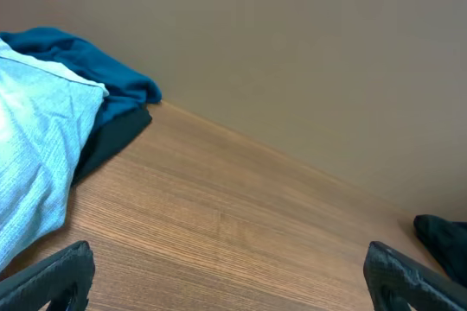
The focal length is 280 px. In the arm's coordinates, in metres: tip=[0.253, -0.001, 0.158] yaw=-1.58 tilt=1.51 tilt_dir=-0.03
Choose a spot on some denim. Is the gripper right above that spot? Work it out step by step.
Denim: at (28, 104)
Where the gripper would land: below the image
Offset right in the image ≈ -0.189 m
Offset up in the image ≈ 0.228 m
Image right, in the arm's axes = (cos(yaw), sin(yaw)) = (cos(-1.58), sin(-1.58)) = (-0.009, -1.000)
Image up, in the arm's axes = (-sin(yaw), cos(yaw)) = (1.000, -0.009)
Move = offset right * image right + offset up * image up = -0.189 * (-0.009, -1.000) + 0.228 * (1.000, -0.009) = (0.230, 0.187) m
New position = tip + move = (0.253, -0.001) + (0.230, 0.187) = (0.483, 0.186) m
Length of the move = sqrt(0.230^2 + 0.187^2) = 0.296 m
Lined up (within 0.02 m)? 0.296 >= 0.02, so no
